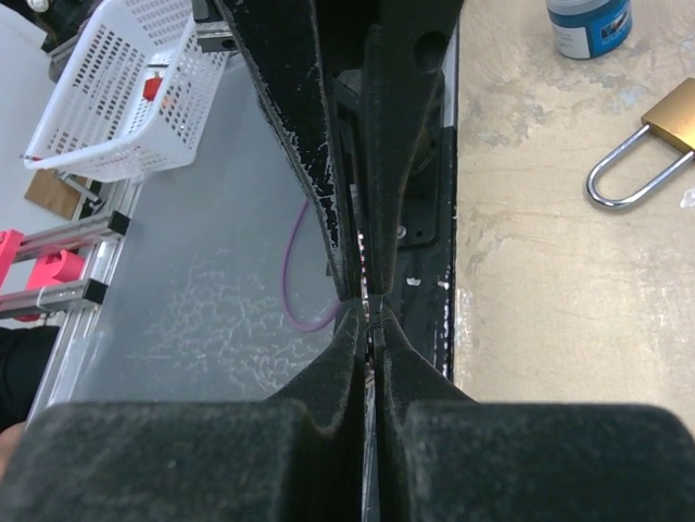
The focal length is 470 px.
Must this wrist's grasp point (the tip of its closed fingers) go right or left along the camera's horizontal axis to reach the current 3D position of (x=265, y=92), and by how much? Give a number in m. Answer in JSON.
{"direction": "left", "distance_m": 0.026}

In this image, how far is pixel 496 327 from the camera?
0.361 metres

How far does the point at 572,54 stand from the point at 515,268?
8.28 inches

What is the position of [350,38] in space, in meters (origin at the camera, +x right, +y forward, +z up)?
(0.001, 0.106, 0.049)

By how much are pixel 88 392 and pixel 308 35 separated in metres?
0.631

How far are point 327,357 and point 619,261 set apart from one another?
305 millimetres

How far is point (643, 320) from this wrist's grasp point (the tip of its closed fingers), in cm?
25.0

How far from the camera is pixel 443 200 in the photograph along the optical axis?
0.433m

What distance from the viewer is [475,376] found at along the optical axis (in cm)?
35.4

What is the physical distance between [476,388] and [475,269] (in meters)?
0.099

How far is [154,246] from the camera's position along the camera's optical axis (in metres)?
0.661

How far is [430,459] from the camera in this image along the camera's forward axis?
0.106 ft

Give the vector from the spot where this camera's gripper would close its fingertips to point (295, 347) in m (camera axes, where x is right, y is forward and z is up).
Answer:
(-0.056, 0.304, -0.065)

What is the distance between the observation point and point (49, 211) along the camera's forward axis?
2.461 meters

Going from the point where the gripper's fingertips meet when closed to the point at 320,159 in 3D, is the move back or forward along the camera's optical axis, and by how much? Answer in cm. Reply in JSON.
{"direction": "back", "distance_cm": 2.7}

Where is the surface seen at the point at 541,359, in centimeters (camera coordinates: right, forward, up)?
(14.1, 33.3, -7.1)

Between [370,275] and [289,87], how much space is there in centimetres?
6.2

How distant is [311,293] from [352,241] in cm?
33.4

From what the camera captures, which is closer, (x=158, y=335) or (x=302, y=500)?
(x=302, y=500)

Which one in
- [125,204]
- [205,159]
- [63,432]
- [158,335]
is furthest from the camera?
[125,204]

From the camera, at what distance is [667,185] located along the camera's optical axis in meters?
0.332

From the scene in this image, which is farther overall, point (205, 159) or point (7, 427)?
point (7, 427)

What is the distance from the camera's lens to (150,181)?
0.741 m

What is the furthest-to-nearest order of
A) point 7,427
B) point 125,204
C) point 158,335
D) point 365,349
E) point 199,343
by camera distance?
1. point 7,427
2. point 125,204
3. point 158,335
4. point 199,343
5. point 365,349

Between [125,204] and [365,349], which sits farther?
[125,204]

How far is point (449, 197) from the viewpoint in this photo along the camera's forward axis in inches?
16.99

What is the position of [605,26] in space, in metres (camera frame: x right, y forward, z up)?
(0.216, 0.382, 0.196)
